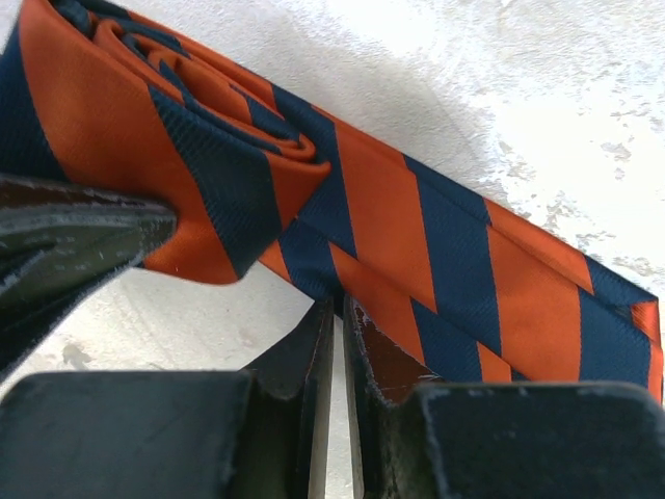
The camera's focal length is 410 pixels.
<question>Next, the distance between the point at (x=496, y=220) and the point at (x=262, y=76). (Unit: mm) Reply in plain English.</question>
<answer>It comes to 92 millimetres.</answer>
<question>Which sits closer to the camera, the point at (x=244, y=83) or the point at (x=14, y=160), in this frame? Reply in plain English.</question>
<answer>The point at (x=14, y=160) is closest.</answer>
<question>Which one is less deep in the scene, the point at (x=262, y=76) or the point at (x=41, y=352)? Reply in plain English.</question>
<answer>The point at (x=262, y=76) sits closer.</answer>
<question>Which is nearer in depth, the point at (x=576, y=457) or the point at (x=496, y=220)? Reply in plain English.</question>
<answer>The point at (x=576, y=457), it seems.</answer>
<question>If you measured straight from the point at (x=14, y=160) to the point at (x=41, y=352) with a ruler, what would you get in mm? Reply in plain English.</question>
<answer>It's about 153 millimetres.</answer>
<question>How far into the scene is the point at (x=43, y=352), counting from the camera in mm? Reply in plain English.</question>
<answer>200 millimetres from the camera.</answer>
